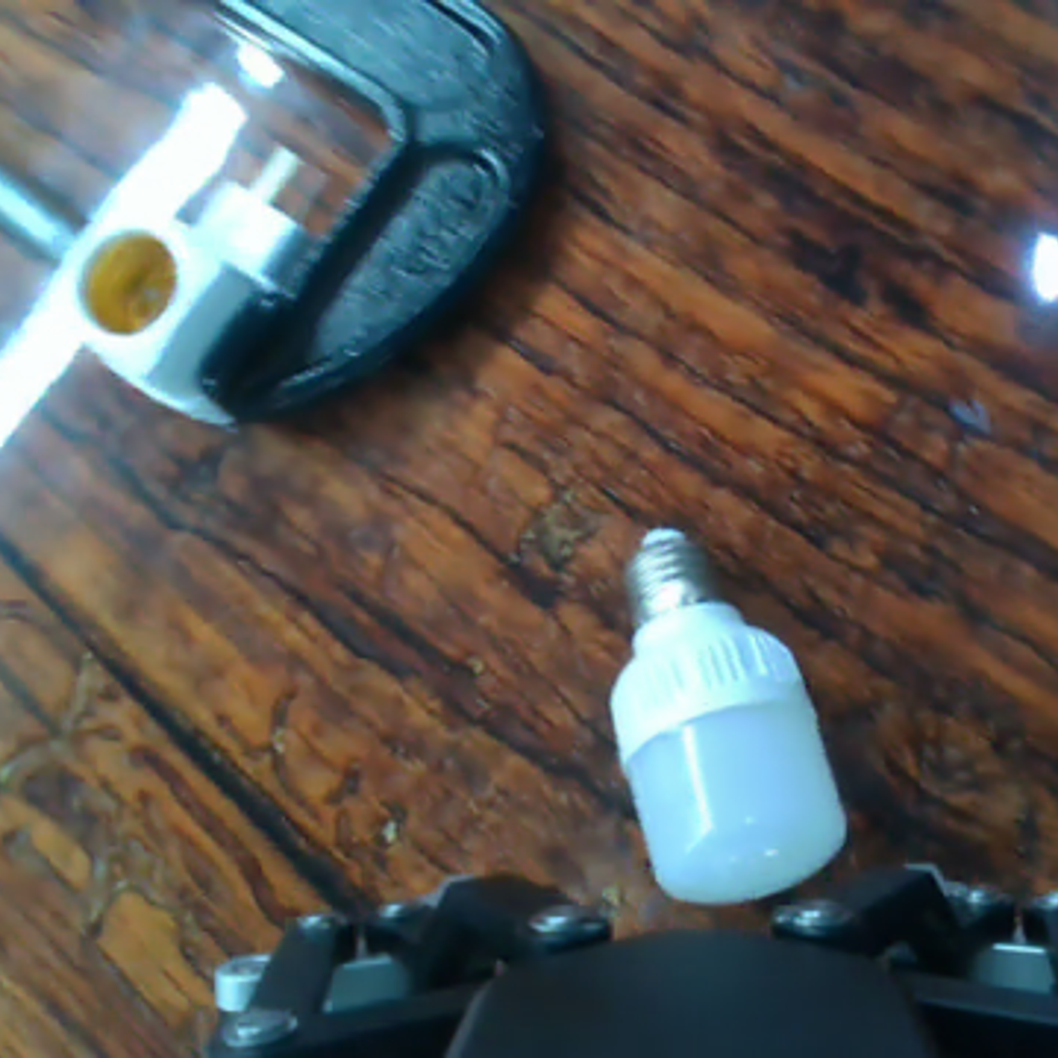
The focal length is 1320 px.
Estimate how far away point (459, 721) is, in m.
0.37
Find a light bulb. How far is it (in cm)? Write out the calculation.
Position in the image: (712, 703)
Edges: (658, 530), (763, 894)
Apparent size = √((763 − 658)² + (894 − 530)²) = 379 px
Real size ≈ 9.6 cm
Distance from the camera = focal length × real size / apparent size = 1320 × 9.6 / 379 = 33.4 cm
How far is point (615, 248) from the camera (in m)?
0.38
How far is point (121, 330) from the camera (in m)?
0.35
